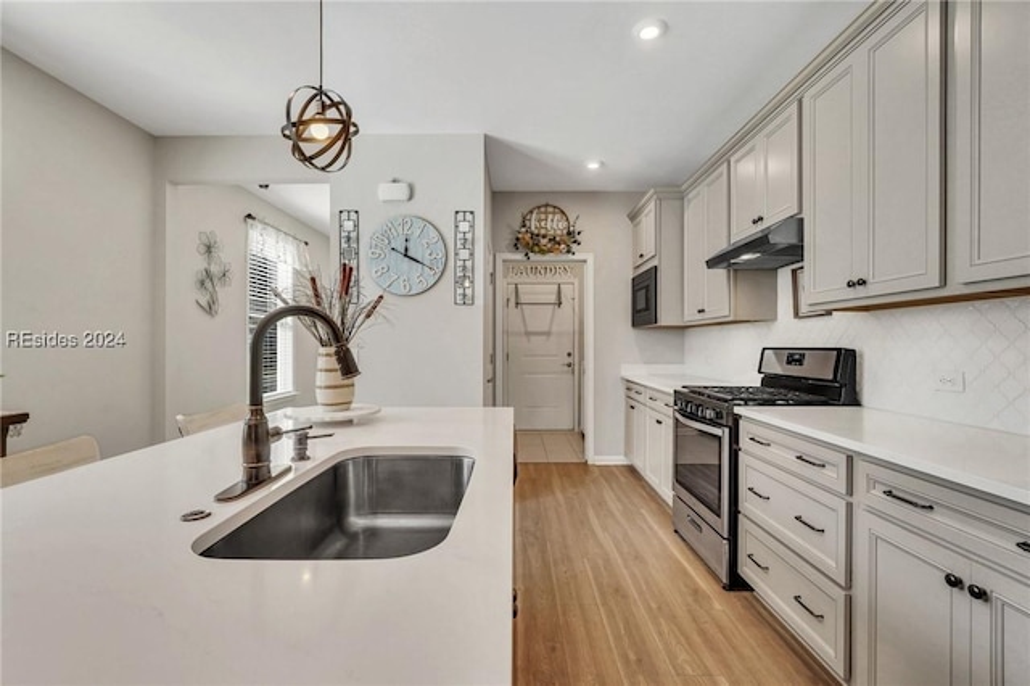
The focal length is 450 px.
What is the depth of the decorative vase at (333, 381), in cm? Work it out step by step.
Endpoints: (331, 346), (331, 411)
Actual size ≈ 22.9 cm
Size in the image = 411 − 346 = 65 px
Distance from the camera = focal length × actual size ÷ size in the image = 450 × 22.9 ÷ 65 = 158.5 cm
